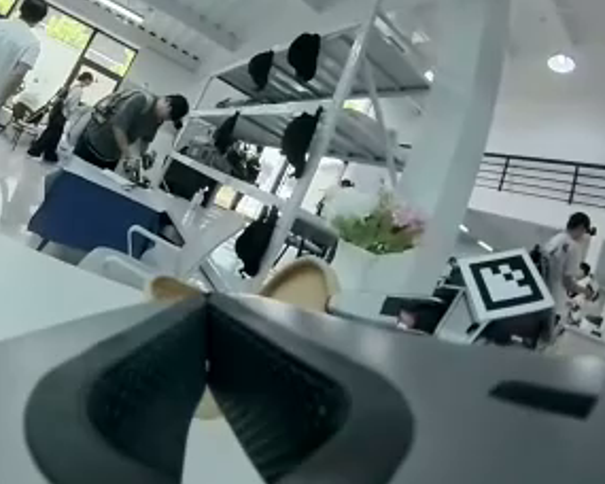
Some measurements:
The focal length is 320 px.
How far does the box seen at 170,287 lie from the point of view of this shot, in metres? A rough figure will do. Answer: Approx. 0.41 m.
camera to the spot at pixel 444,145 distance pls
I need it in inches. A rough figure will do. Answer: Approx. 50 in.
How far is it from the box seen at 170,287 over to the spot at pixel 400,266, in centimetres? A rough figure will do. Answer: Approx. 106 cm.
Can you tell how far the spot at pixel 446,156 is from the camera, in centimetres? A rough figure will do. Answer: Approx. 127 cm.
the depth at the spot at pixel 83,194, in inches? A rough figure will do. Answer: Approx. 57 in.
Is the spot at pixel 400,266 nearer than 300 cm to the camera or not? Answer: Yes.
